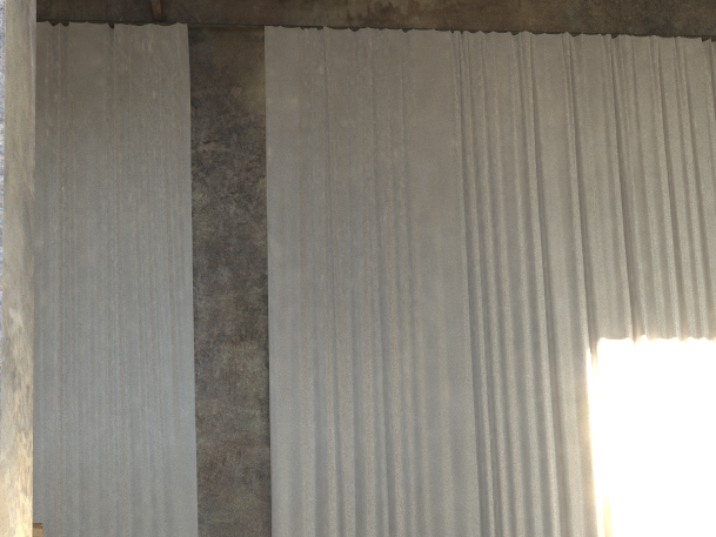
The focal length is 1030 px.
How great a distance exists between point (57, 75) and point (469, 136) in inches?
208

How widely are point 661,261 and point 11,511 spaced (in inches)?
439

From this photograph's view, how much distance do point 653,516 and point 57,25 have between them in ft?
32.0

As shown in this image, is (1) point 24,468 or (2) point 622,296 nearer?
(1) point 24,468

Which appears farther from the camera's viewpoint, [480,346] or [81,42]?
[81,42]

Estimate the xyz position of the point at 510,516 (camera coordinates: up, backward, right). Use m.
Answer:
(-3.02, -12.37, 1.88)

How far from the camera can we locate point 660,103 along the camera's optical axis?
1448 cm

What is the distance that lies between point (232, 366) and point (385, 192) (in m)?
2.97

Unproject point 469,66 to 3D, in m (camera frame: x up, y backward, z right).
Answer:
(2.61, -14.33, 1.48)

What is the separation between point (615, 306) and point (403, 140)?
3.48 meters

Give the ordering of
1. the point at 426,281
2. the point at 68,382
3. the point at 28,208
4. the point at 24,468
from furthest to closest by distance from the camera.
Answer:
the point at 426,281
the point at 68,382
the point at 28,208
the point at 24,468

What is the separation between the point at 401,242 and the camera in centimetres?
1341

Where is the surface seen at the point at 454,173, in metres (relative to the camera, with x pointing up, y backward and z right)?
(1.20, -13.81, 1.25)

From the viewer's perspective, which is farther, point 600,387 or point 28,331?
point 600,387

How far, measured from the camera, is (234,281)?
1317cm

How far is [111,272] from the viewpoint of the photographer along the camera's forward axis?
12884 mm

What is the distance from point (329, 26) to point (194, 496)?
21.1 ft

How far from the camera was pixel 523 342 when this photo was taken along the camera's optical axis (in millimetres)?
13097

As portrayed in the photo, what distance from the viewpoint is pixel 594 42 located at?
577 inches

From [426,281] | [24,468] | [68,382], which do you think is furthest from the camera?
[426,281]

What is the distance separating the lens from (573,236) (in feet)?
44.8

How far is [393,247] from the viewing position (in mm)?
13396

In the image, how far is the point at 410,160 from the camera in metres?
13.8
